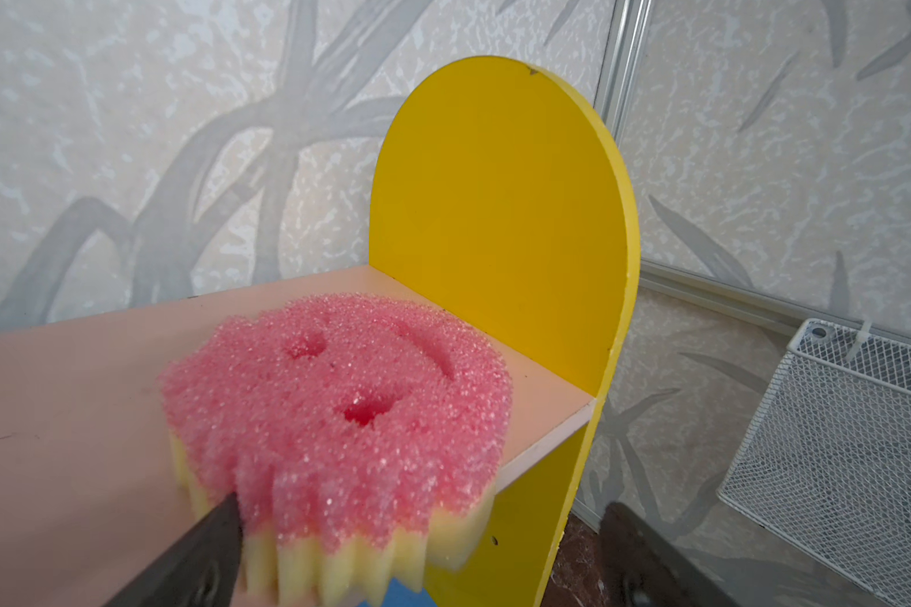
what move, relative to the hand itself, reaches the pink smiley sponge
I need it in centimeters. Reply in plain English. 1.8 cm to the left, 1.4 cm up and 0.2 cm forward in the gripper frame.
